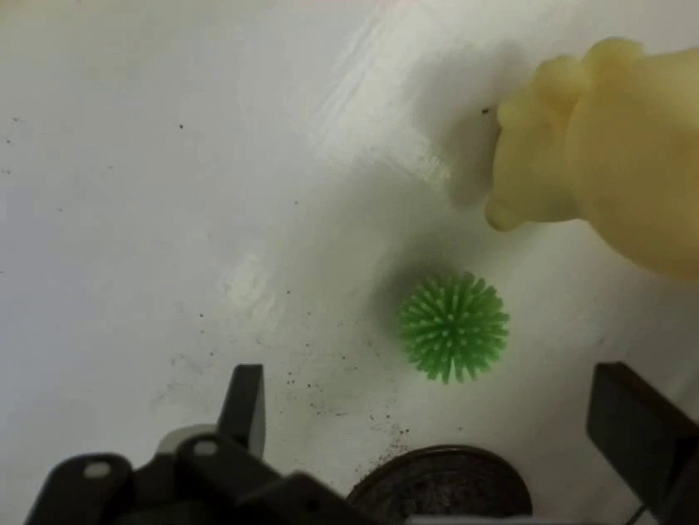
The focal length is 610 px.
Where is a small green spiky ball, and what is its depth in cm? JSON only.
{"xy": [454, 327], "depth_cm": 21.0}
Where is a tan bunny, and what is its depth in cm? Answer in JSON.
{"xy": [677, 157], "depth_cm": 13.1}
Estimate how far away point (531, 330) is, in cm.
25.0
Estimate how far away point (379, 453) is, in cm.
26.2
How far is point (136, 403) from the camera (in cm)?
23.2
